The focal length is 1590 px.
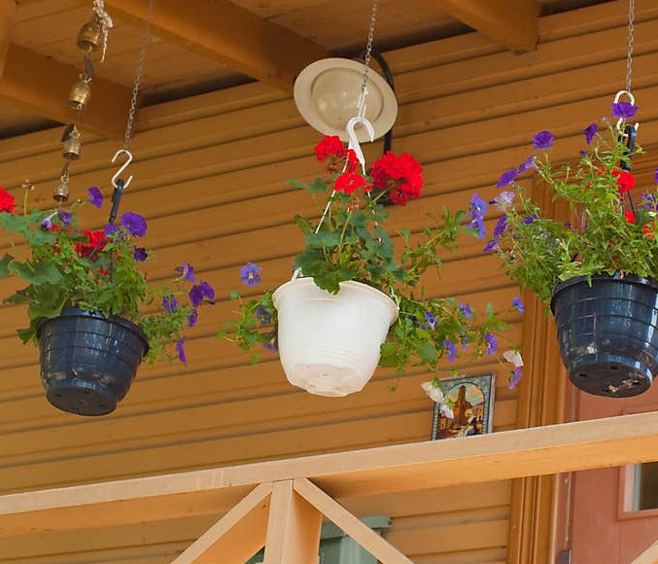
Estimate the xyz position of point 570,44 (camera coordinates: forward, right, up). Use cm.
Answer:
(584, 89, 88)

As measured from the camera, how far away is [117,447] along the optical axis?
6211 mm

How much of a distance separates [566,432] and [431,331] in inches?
48.6

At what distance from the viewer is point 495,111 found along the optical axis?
591cm

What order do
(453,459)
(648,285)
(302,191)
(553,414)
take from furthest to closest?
1. (302,191)
2. (553,414)
3. (648,285)
4. (453,459)

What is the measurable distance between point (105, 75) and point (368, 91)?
5.88 ft

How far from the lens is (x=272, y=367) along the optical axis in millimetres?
5998

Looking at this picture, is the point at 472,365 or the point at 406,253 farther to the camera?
the point at 472,365

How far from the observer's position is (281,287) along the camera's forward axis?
3934mm

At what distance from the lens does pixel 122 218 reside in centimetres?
460

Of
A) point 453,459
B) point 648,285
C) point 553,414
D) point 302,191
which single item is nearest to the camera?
point 453,459

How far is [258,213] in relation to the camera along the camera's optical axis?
6.33m

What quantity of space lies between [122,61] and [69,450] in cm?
161

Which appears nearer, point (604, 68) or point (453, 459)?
point (453, 459)

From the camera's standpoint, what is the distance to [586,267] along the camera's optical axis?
12.2 feet

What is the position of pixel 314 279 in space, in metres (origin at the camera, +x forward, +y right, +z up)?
(3.85, -0.04, 0.01)

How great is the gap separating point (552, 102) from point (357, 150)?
1.82 m

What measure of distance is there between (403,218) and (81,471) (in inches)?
63.5

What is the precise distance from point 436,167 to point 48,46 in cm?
176

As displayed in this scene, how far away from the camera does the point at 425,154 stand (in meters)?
6.00

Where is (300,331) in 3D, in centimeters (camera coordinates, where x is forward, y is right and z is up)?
(386, -7, -12)

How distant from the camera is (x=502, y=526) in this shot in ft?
17.2

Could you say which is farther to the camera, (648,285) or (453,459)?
(648,285)
